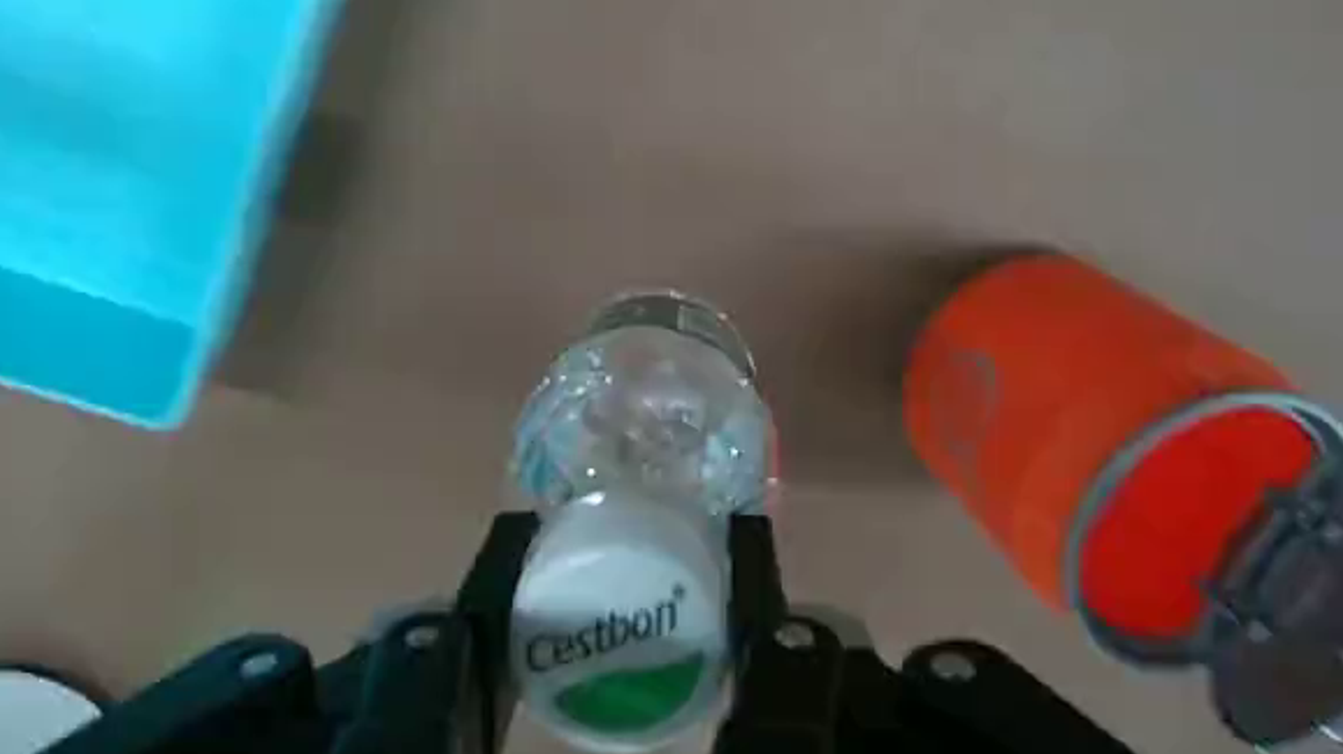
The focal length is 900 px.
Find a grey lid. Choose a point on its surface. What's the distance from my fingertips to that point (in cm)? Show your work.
Where the fingertips would meet: at (636, 560), depth ≈ 15.6 cm
Grey lid: at (1316, 597), depth ≈ 39.2 cm
Forward = object depth - fingertip depth = 39.2 - 15.6 = 23.6 cm
Right of the fingertips ≈ 28.6 cm
Down from the fingertips ≈ 9.4 cm
Total distance = sqrt(forward^2 + right^2 + down^2) = sqrt(23.6^2 + 28.6^2 + 9.4^2) = 38.3 cm
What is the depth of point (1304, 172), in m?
0.622
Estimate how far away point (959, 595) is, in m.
0.696
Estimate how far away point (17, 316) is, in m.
0.481
